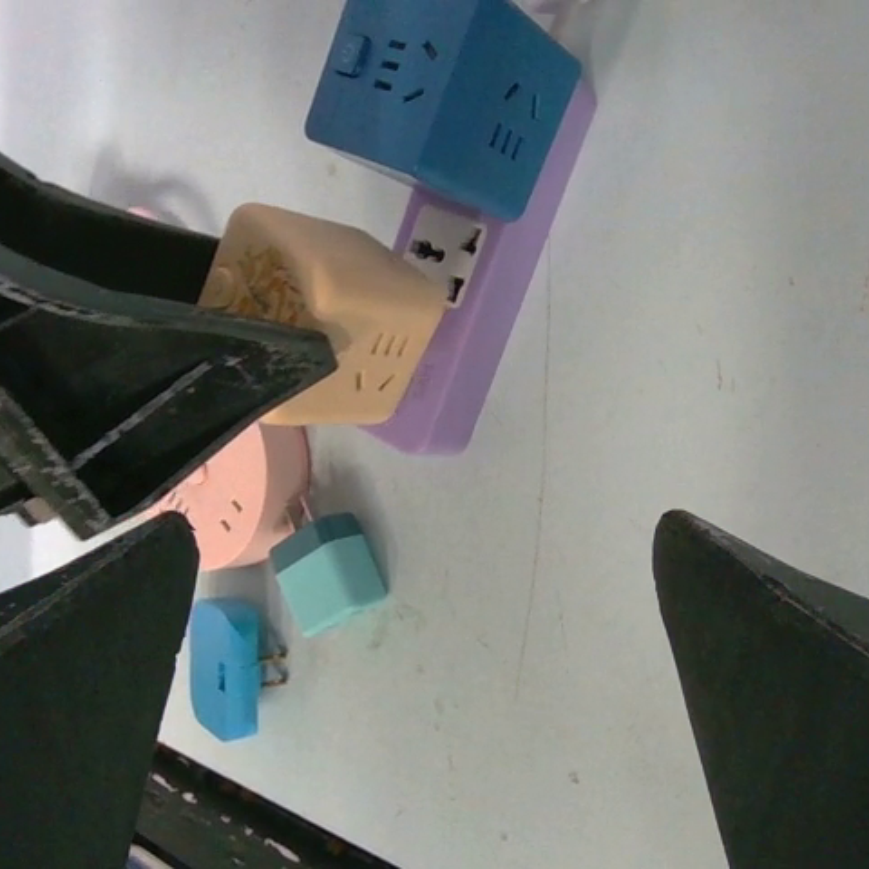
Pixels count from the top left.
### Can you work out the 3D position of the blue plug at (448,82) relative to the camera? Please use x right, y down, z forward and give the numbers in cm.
[0.7, -10.4, 22.9]

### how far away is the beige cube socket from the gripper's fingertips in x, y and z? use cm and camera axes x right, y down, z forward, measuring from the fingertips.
[-3.5, -6.6, 8.1]

